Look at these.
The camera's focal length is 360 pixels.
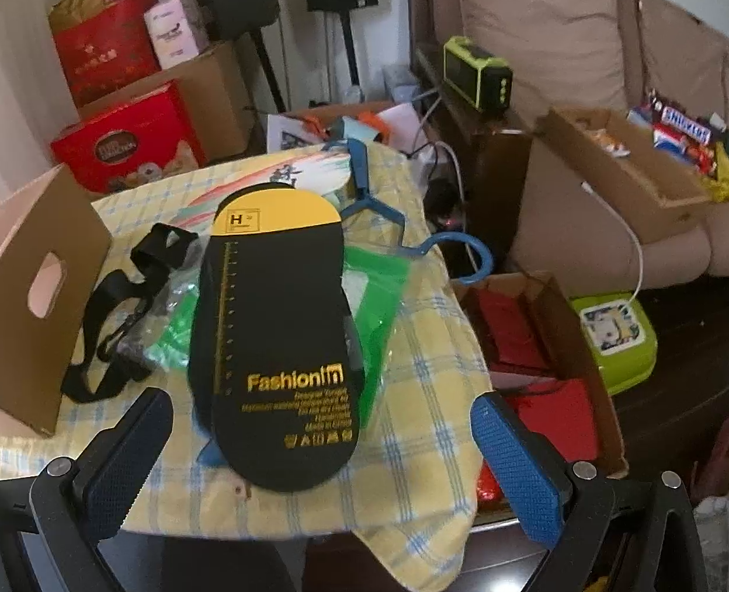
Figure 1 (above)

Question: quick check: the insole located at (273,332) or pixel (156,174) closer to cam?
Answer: The insole located at (273,332) is closer.

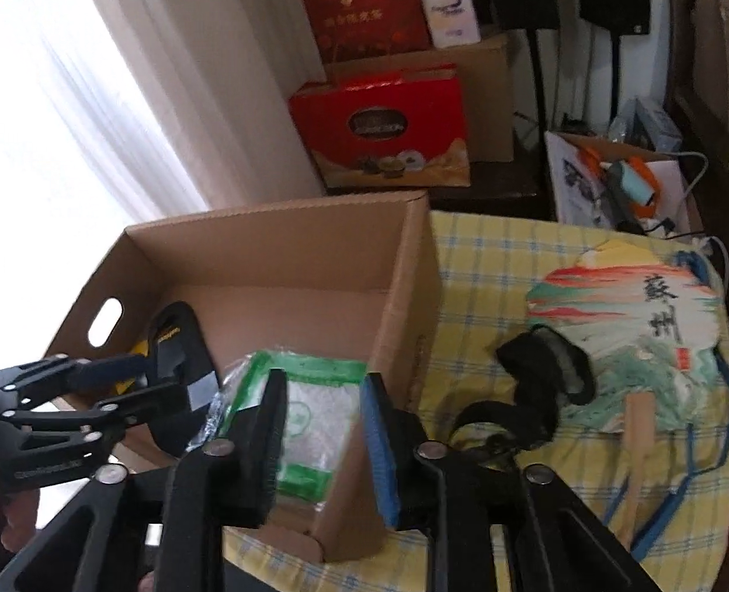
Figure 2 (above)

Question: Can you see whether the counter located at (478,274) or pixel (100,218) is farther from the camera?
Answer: That would be pixel (100,218).

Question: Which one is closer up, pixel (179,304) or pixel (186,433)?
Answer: The nearer one is pixel (186,433).

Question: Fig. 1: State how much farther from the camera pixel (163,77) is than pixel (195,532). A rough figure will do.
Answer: Around 17 inches, I think.

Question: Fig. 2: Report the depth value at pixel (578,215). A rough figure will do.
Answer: 21 inches from the camera.

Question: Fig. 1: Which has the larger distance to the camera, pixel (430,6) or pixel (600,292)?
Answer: It would be pixel (430,6).

